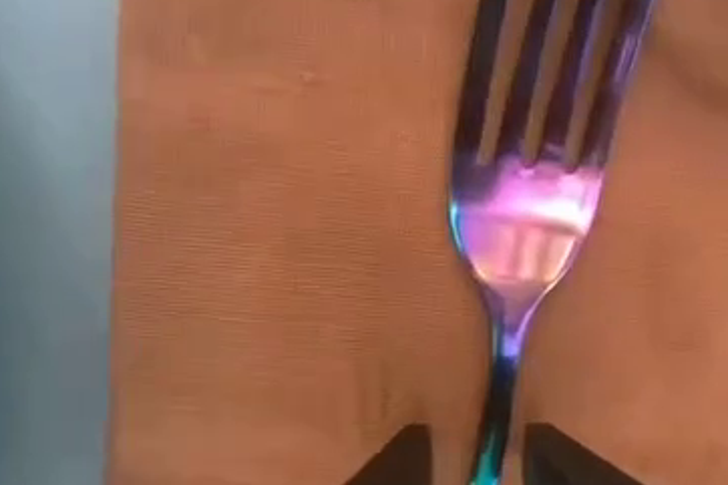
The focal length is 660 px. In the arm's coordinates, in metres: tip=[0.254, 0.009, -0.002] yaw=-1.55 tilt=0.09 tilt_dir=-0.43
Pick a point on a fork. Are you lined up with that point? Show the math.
Fork: at (517, 232)
Going straight down, the gripper lands at: (477, 447)
Error right in the picture ~ 0.006 m
Error up in the picture ~ 0.035 m
Picture right, in the arm's axes = (cos(yaw), sin(yaw)) = (cos(-1.55), sin(-1.55)) = (0.021, -1.000)
Picture up, in the arm's axes = (-sin(yaw), cos(yaw)) = (1.000, 0.021)
Move = error right * picture right + error up * picture up = 0.006 * (0.021, -1.000) + 0.035 * (1.000, 0.021) = (0.035, -0.005) m
New position = tip + move = (0.254, 0.009) + (0.035, -0.005) = (0.289, 0.004) m
Distance to move = sqrt(0.035**2 + (-0.005)**2) = 0.035 m
Lined up (within 0.02 m)? 0.035 >= 0.02, so no
